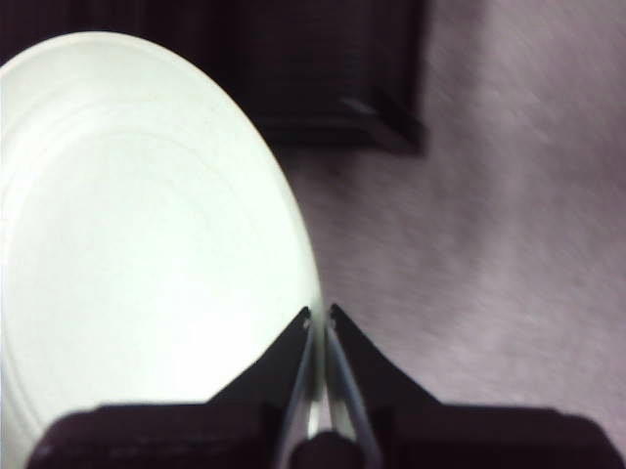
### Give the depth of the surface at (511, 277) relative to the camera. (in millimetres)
201

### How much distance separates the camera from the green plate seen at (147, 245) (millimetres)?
168

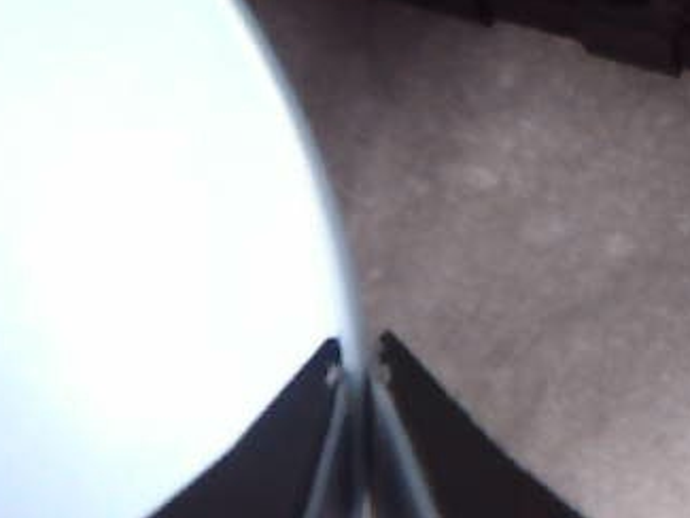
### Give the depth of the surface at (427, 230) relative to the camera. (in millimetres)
267

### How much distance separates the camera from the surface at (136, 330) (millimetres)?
166

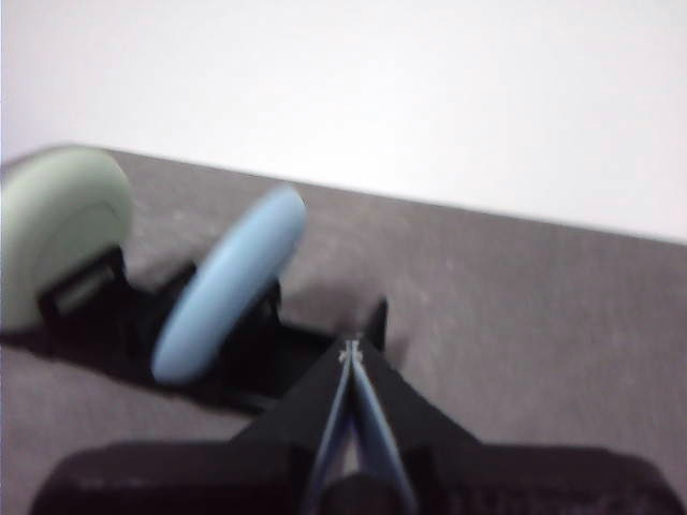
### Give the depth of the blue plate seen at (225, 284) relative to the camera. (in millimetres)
340

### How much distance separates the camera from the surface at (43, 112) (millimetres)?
998

